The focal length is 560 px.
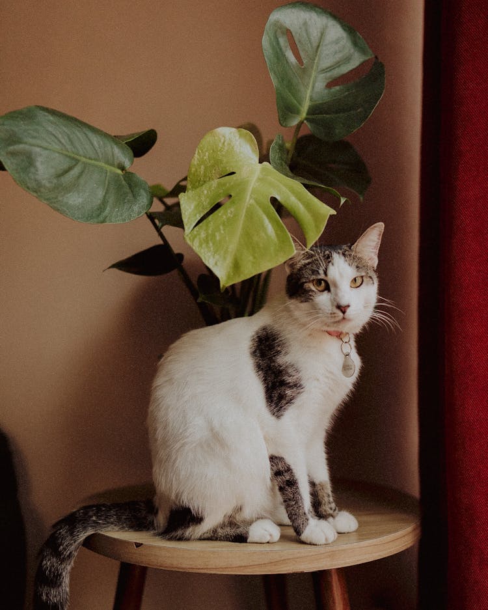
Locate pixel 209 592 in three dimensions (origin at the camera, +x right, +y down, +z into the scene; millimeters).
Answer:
(-82, 675, 1311)

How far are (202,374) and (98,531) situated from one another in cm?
29

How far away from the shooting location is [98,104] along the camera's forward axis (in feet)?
4.18

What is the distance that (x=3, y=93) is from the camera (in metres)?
1.25

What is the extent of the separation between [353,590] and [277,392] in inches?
28.4

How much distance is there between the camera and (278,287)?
1.32 m

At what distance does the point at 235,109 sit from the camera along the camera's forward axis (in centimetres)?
131

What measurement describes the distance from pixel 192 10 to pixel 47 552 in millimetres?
1169

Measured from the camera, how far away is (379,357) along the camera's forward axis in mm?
1258

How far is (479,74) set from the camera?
0.85 metres

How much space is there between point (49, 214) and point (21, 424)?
1.58 feet

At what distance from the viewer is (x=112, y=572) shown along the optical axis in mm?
1285

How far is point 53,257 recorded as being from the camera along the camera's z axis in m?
1.28

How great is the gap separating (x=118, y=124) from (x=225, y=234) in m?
0.75

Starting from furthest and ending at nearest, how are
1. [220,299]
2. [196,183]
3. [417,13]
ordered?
[417,13] → [220,299] → [196,183]

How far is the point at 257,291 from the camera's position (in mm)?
1106

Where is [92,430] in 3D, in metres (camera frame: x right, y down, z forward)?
(-0.35, 0.29, 1.28)

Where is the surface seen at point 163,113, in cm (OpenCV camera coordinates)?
(-19, -45, 130)

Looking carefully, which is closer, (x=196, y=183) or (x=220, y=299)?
(x=196, y=183)

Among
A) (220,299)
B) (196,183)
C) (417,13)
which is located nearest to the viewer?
(196,183)

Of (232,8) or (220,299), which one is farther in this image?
(232,8)

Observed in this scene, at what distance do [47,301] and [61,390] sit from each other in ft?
0.68

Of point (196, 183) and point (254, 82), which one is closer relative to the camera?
point (196, 183)
